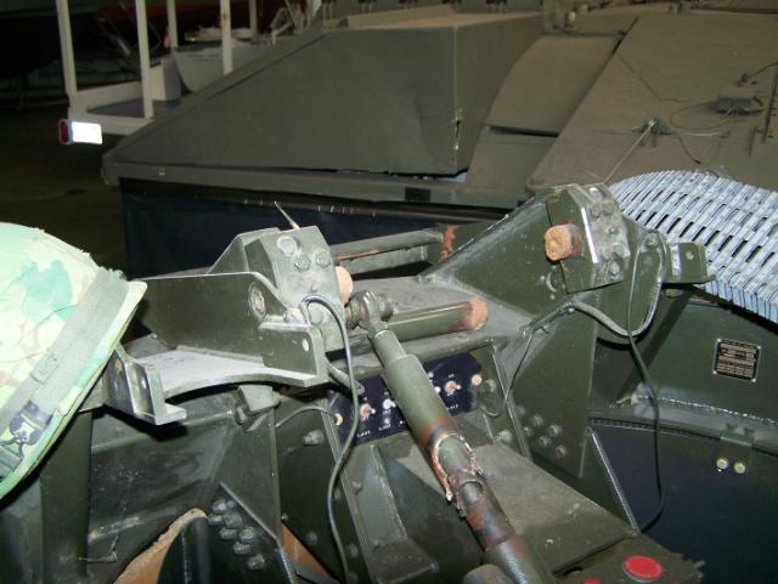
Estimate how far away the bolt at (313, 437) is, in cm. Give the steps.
Edge pixels: (302, 439), (324, 439)
True size ≈ 3.4 cm
Size in pixels = 324 − 302 = 22 px
Focal length ≈ 850 px
Depth = focal length × true size / size in pixels = 850 × 3.4 / 22 = 131.4 cm
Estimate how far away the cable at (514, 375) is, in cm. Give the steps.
Edge pixels: (533, 322), (494, 418)
True size ≈ 13.6 cm
Size in pixels = √((533 − 494)² + (418 − 322)²) = 104 px
Depth = focal length × true size / size in pixels = 850 × 13.6 / 104 = 111.2 cm
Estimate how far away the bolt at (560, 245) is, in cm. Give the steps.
Edge pixels: (560, 224), (560, 261)
True size ≈ 4.3 cm
Size in pixels = 261 − 224 = 37 px
Depth = focal length × true size / size in pixels = 850 × 4.3 / 37 = 98.8 cm
